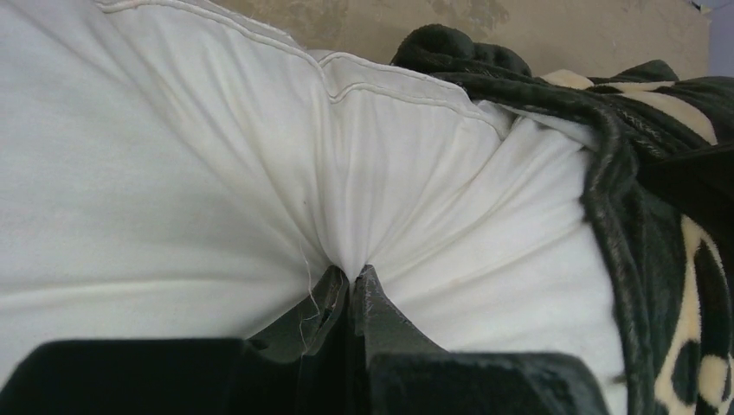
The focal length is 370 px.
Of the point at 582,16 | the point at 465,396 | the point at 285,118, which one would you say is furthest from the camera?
the point at 582,16

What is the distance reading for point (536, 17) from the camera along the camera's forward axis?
0.47 m

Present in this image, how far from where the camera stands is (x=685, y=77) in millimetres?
639

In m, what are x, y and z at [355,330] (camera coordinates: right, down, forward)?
(-0.004, 0.027, 0.083)

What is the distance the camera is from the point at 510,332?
166mm

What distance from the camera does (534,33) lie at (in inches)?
18.35

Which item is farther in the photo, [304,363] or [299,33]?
[299,33]

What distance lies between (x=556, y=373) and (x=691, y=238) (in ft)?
0.79

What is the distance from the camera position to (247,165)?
7.46 inches

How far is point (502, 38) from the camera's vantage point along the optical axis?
0.44m

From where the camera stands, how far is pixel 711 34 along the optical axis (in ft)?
2.25

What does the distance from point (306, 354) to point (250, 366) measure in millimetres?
28

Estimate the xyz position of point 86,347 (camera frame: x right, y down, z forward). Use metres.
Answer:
(-0.026, 0.013, 0.034)

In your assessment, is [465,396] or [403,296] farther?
[403,296]

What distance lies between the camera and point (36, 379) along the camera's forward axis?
32mm

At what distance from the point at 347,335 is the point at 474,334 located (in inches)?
3.48

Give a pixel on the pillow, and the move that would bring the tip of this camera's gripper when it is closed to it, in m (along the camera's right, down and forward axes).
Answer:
(260,173), offset (-0.050, -0.044, 0.042)

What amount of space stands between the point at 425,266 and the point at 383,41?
27.9 centimetres
